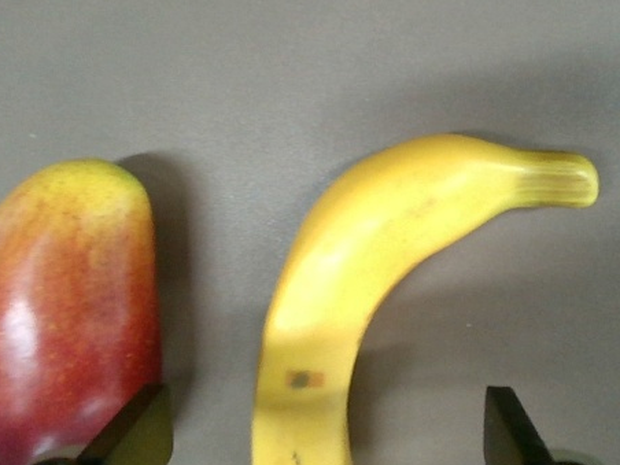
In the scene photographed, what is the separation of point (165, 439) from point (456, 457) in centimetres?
10.8

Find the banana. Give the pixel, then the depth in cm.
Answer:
(343, 290), 16.3 cm

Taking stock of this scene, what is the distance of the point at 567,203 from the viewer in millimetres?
160

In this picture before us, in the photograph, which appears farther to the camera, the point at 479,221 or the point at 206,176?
the point at 206,176

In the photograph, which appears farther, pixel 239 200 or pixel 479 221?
pixel 239 200

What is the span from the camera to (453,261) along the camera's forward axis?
18.9cm

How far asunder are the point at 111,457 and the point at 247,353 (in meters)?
0.093

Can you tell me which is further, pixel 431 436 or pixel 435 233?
pixel 431 436

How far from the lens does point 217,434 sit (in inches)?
8.70

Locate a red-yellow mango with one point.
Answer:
(55, 303)

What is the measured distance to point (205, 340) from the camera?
0.217 meters

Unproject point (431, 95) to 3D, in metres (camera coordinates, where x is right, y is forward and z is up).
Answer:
(0.043, 0.183, 0.049)

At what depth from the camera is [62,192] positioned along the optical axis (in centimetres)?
17.5

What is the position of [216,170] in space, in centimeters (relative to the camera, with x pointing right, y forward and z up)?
(-3.5, 20.6, 2.4)

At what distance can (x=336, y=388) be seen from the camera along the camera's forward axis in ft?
0.557

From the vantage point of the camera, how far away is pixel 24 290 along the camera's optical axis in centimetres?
17.0

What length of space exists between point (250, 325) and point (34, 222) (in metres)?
0.083

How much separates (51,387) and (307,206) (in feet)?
0.331

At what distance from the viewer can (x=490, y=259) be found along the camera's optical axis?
18.6 centimetres
